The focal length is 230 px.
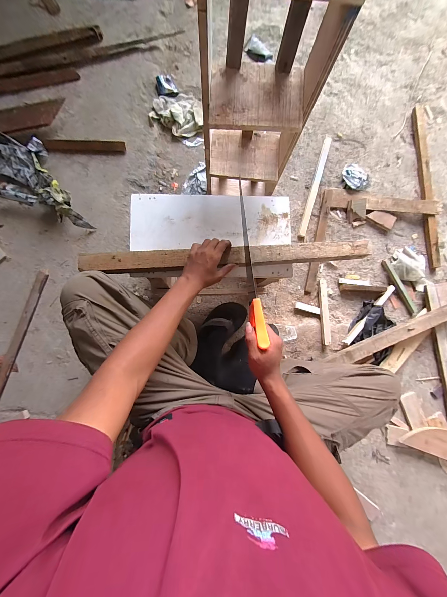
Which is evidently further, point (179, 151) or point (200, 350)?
point (179, 151)

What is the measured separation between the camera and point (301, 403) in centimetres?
56.0

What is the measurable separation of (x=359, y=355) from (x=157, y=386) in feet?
2.24

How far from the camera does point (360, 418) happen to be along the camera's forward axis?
0.53 meters

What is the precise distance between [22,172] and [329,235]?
1146mm

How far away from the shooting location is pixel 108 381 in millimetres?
300

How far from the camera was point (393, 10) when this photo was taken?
3.327ft

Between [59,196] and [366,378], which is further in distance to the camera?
[59,196]

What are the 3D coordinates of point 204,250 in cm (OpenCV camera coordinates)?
(-4.3, -10.9, 52.7)

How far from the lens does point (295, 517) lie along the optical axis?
0.709ft

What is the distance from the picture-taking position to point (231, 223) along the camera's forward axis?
624mm

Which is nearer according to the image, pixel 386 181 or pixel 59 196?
pixel 59 196

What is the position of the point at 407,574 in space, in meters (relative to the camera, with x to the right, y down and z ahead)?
(0.196, 0.293, 0.246)

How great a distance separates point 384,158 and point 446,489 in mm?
1284

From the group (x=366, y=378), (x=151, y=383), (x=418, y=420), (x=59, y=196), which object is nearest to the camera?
(x=151, y=383)

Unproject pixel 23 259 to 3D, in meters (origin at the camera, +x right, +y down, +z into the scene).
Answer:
(-0.687, -0.135, 0.794)

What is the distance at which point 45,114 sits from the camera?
81.4 cm

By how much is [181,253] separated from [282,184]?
60.0 centimetres

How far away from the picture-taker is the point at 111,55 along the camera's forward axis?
0.88 metres

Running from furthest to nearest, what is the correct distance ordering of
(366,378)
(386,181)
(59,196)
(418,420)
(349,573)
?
(386,181) → (418,420) → (59,196) → (366,378) → (349,573)

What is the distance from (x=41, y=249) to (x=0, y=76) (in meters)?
0.68

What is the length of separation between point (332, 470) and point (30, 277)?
998 mm

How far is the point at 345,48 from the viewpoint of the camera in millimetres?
1001
